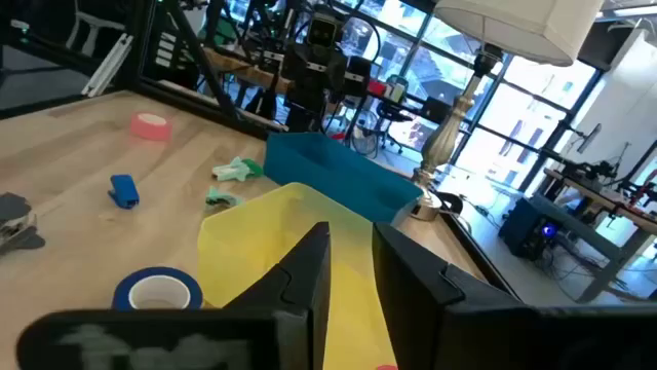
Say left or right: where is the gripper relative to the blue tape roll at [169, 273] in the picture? right
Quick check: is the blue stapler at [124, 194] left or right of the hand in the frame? left
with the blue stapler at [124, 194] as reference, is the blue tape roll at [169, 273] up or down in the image down
